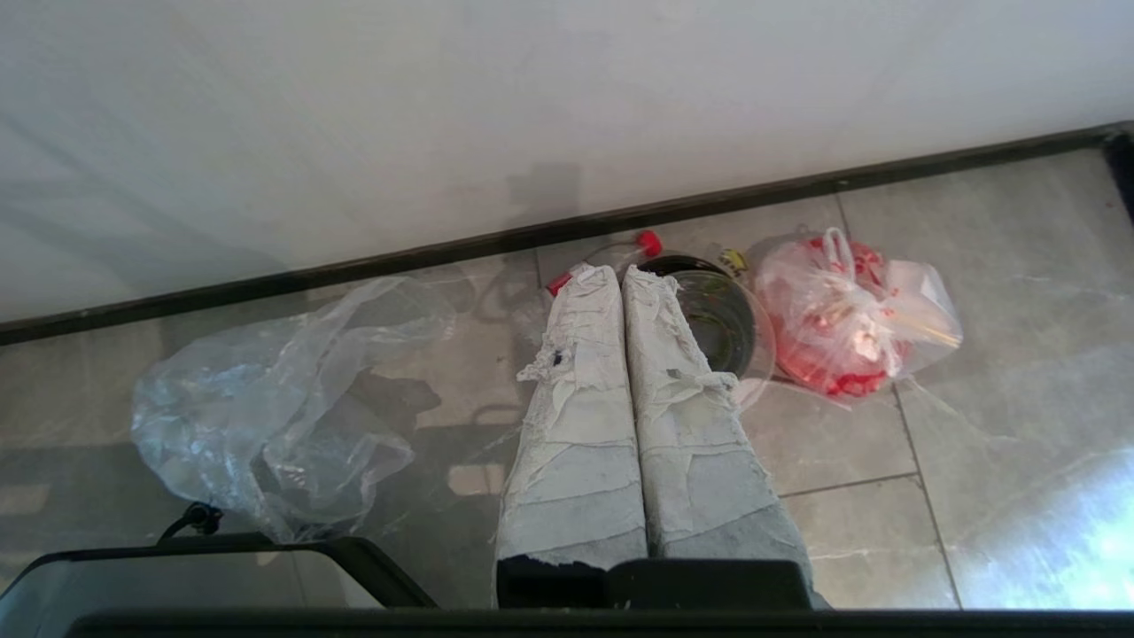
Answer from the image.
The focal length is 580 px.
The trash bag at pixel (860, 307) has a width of 190 millimeters.
